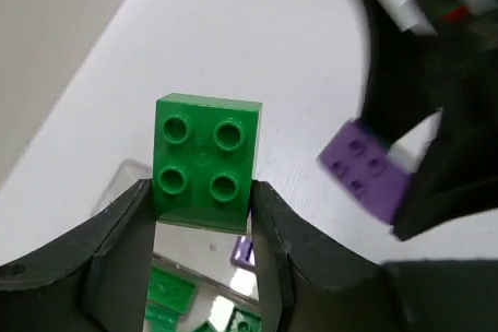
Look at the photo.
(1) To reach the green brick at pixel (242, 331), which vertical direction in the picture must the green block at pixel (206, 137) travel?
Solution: Down.
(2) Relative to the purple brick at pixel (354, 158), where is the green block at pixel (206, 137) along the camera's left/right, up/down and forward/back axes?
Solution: Left 3.2 inches, up 0.4 inches, back 4.5 inches.
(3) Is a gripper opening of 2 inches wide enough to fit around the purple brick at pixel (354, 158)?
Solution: Yes.
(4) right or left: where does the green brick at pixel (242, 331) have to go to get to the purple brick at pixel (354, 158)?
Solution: Right.
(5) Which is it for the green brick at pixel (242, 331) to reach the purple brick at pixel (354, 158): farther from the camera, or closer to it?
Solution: Closer.
